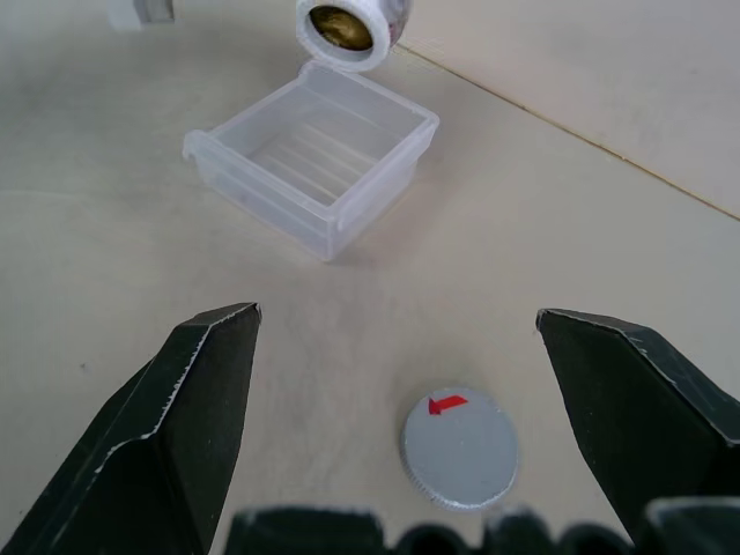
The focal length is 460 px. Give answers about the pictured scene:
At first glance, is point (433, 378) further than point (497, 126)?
No

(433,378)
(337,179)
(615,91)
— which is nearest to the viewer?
(433,378)

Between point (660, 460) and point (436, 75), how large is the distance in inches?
13.74

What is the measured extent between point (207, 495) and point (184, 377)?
0.02m

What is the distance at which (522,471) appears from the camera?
0.19 metres

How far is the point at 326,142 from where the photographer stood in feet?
0.96

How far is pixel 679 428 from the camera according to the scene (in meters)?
0.06

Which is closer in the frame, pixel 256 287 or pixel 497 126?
pixel 256 287

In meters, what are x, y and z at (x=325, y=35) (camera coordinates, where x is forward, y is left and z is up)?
(0.243, 0.022, 0.129)

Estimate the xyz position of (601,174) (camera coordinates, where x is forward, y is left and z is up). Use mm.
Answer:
(316, -164, 71)

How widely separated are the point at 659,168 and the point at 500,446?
25.2 cm

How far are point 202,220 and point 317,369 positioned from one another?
0.11m

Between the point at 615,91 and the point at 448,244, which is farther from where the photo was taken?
the point at 615,91

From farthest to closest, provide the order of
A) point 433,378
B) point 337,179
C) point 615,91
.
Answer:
point 615,91 > point 337,179 > point 433,378

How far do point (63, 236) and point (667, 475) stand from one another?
265 mm

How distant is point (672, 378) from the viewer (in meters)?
0.07

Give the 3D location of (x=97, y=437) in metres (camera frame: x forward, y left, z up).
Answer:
(0.058, 0.034, -0.021)

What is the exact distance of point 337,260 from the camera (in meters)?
0.25

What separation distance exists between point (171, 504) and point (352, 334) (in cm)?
16.3

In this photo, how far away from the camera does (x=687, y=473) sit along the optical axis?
6.2 cm

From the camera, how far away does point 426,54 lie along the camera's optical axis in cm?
37.4

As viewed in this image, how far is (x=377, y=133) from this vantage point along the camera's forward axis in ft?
0.98

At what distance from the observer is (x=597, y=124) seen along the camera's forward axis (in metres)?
0.35
